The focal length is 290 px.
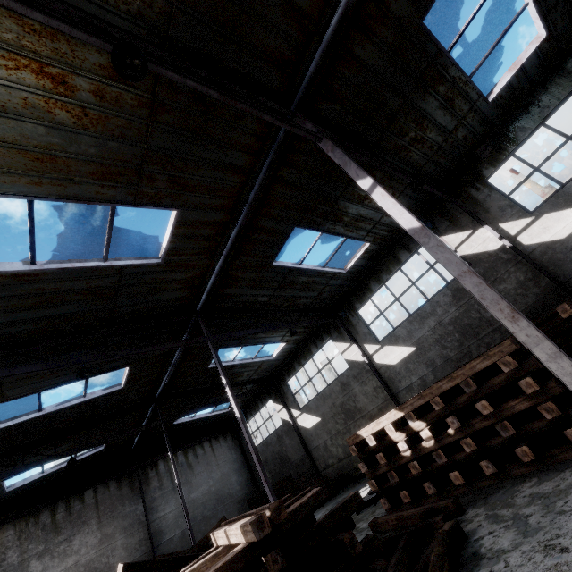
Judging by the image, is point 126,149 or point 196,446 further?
point 196,446

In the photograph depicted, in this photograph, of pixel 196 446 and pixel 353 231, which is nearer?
pixel 353 231

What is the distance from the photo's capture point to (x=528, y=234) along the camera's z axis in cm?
997

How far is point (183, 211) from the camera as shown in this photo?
7648 millimetres

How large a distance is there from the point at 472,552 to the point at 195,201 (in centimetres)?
867

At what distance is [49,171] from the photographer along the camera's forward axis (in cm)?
530

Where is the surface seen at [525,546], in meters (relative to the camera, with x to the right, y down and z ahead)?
(3.02, 3.28, 3.60)

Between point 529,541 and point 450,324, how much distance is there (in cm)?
926

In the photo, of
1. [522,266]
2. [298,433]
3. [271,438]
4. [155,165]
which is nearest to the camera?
[155,165]

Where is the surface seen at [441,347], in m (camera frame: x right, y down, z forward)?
(6.67, 2.62, 12.23)

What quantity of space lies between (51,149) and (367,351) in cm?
1429

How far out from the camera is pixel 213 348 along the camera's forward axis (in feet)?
35.2

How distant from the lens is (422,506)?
6.00 meters

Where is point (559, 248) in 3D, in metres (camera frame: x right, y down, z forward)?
(8.99, -1.25, 9.39)

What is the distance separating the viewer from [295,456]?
19.6m

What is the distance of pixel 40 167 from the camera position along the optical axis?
518 centimetres

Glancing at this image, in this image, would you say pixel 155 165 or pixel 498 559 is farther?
pixel 155 165

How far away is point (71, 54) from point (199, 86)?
76.1 inches

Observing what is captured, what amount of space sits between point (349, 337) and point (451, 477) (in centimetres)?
951

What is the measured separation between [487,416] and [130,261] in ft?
30.7

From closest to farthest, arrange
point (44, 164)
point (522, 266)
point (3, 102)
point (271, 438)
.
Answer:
point (3, 102) → point (44, 164) → point (522, 266) → point (271, 438)

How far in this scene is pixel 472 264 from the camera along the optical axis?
11.3m

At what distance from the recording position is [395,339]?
13812mm
